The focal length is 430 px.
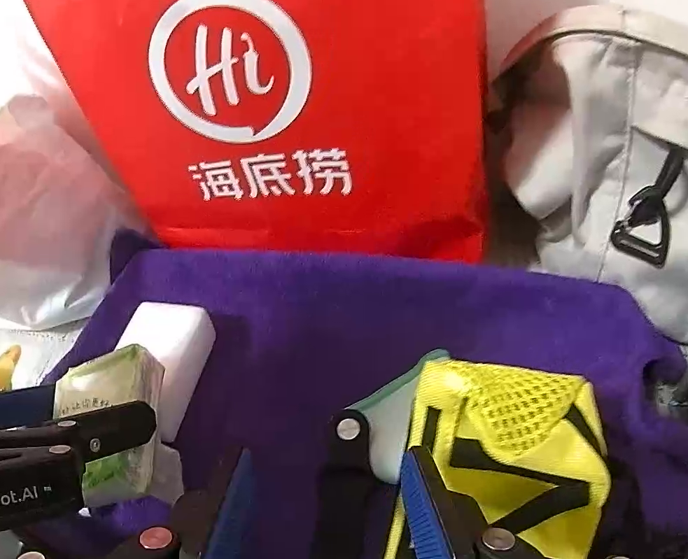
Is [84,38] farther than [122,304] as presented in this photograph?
No

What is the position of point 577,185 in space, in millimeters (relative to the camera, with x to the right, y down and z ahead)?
(121, -53, 198)

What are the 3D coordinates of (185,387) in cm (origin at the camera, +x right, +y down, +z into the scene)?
(-8.8, 5.8, 22.3)

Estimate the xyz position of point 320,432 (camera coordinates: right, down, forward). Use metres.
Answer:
(-0.012, 0.077, 0.207)

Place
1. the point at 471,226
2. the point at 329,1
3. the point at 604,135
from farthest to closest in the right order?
the point at 471,226
the point at 604,135
the point at 329,1

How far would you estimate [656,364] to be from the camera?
0.547ft

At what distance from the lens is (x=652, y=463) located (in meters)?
0.132

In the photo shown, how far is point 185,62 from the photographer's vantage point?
0.182 metres

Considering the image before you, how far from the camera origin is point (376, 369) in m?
0.226

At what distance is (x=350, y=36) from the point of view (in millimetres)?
161

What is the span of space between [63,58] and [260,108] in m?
0.130

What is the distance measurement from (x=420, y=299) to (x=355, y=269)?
0.130 ft

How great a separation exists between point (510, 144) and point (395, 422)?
16.3cm

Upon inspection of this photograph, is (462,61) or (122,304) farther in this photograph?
(122,304)

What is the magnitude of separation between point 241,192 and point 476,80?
14.0 centimetres

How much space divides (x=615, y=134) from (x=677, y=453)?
0.147 metres

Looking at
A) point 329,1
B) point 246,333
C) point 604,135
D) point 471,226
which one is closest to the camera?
point 329,1

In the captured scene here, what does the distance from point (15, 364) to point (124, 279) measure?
149 millimetres

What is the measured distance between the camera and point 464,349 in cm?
22.2

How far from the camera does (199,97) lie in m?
0.196

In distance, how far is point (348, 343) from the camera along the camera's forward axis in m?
0.241

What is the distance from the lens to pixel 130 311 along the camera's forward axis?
271 mm
